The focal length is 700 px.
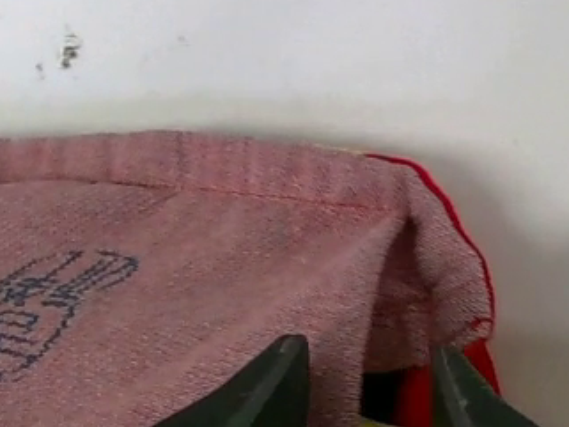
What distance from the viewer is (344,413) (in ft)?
0.47

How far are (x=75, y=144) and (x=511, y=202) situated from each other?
147 mm

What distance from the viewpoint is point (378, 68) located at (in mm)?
238

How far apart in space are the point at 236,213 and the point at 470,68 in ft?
0.29

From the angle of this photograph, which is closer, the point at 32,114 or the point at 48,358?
the point at 48,358

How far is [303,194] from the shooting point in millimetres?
208

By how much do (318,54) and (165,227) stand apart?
83mm

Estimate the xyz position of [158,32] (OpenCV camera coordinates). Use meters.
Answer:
(-0.047, -0.068, 0.280)

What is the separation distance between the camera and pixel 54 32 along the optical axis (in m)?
0.30

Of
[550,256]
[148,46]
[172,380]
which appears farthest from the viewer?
[148,46]

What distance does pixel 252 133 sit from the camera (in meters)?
0.26

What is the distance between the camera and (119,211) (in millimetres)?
225

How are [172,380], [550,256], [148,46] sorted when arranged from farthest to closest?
[148,46], [550,256], [172,380]

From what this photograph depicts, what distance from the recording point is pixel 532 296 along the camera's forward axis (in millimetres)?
208

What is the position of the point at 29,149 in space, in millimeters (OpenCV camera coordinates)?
(-87, -21, 256)

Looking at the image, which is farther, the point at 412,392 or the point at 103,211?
the point at 103,211

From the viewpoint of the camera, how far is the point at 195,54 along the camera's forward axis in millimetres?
271

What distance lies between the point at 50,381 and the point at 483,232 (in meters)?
0.13

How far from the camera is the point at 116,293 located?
196mm

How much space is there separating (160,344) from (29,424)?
34 mm

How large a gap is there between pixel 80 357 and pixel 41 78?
160 millimetres

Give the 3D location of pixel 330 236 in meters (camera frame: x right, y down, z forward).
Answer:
(0.012, 0.006, 0.192)

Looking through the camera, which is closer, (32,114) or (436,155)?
(436,155)
